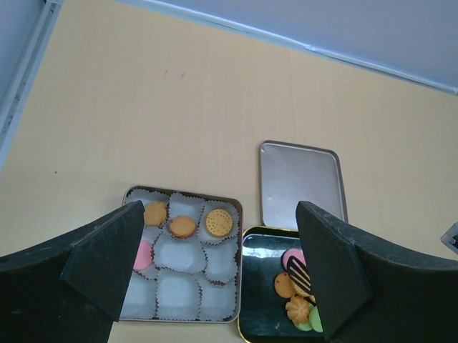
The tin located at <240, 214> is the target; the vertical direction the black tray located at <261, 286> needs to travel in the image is up.
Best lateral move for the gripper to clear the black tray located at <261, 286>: left.
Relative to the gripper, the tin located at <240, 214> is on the right.
